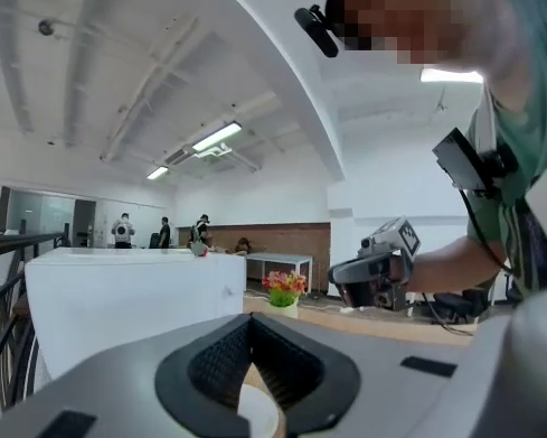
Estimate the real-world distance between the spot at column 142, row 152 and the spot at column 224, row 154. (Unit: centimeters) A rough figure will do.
277 cm.
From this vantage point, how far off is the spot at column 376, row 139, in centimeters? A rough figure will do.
278 cm.
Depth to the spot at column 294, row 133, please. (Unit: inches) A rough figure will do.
126 in.
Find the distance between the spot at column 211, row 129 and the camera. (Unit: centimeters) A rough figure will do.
307 cm.
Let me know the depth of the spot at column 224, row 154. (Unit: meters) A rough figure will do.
3.21 m.
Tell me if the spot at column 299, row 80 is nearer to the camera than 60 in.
Yes.
